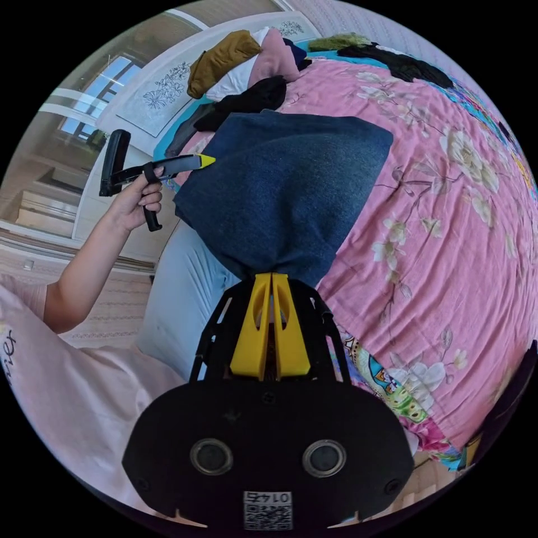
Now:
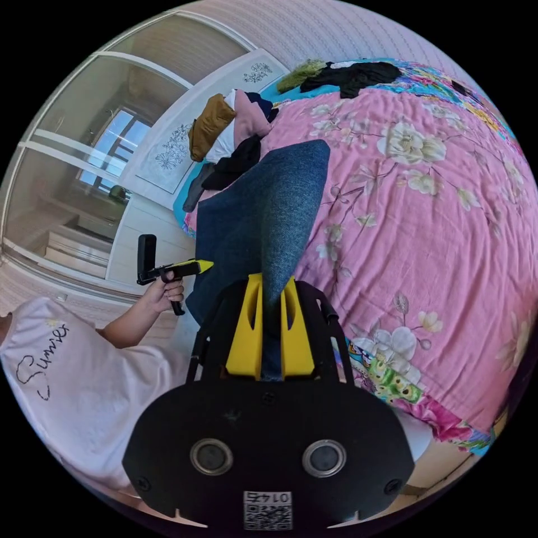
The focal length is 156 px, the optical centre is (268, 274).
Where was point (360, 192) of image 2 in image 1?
[427, 187]
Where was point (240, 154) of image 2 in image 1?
[257, 92]
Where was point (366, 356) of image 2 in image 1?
[394, 384]
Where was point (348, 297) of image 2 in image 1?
[400, 322]
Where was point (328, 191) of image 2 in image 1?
[388, 172]
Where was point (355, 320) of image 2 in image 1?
[398, 350]
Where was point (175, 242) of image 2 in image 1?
hidden
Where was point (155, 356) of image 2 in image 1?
[121, 374]
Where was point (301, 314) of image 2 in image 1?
moved
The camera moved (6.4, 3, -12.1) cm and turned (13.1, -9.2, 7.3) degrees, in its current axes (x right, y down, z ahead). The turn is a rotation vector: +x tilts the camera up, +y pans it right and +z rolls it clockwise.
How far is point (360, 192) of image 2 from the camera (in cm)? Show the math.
In image 1: (427, 187)
Lens distortion: too large to triangulate
Depth ~ 24.8 cm
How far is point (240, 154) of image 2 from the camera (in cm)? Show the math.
In image 1: (257, 92)
Lens distortion: too large to triangulate
Depth ~ 45.9 cm
